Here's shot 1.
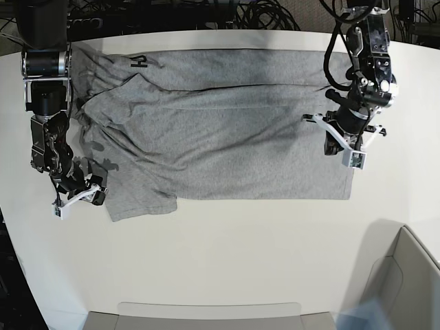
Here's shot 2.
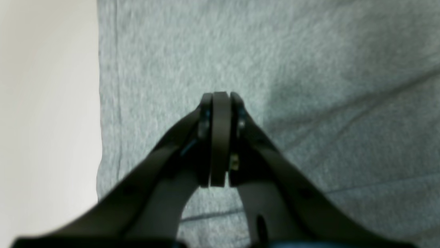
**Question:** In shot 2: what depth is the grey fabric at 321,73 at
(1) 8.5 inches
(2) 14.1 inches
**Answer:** 1

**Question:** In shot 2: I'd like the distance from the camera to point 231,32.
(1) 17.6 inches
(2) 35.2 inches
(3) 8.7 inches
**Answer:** 3

